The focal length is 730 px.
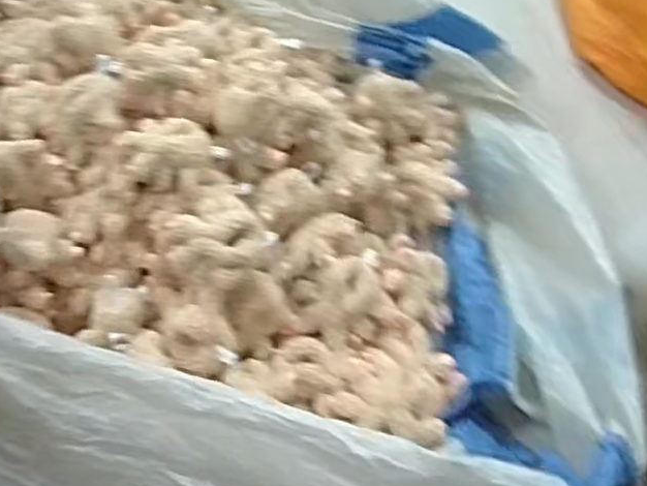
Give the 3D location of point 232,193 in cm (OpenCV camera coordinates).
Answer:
(-11.6, -6.2, 90.9)

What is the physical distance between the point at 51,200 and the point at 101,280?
0.14m

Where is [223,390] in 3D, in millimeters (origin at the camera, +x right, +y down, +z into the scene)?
(-104, 147, 764)

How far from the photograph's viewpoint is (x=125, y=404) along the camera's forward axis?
0.76 meters

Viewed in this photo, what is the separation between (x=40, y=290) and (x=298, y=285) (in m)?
0.33

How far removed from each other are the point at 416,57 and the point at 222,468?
0.69m

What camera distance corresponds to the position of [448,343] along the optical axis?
989 mm

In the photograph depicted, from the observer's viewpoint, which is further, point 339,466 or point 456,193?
point 456,193

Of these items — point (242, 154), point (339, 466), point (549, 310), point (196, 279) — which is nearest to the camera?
point (339, 466)

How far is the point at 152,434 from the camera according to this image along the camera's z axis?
0.75 meters

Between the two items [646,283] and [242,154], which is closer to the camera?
[242,154]

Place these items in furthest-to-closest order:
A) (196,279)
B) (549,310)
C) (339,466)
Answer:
(549,310) → (196,279) → (339,466)

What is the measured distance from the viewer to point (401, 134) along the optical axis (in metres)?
1.15

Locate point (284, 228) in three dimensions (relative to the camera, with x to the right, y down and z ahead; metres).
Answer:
(-0.052, -0.021, 0.945)

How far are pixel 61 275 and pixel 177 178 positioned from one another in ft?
0.62

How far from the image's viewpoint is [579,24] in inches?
56.78

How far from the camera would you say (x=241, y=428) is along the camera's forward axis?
0.75 m

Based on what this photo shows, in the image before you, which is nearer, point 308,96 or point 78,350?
point 78,350

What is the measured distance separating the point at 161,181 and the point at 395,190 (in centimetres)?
34.5

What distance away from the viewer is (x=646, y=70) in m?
1.32

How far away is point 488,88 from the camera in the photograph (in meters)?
1.16

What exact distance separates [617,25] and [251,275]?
0.88m

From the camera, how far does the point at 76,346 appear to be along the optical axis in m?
0.78
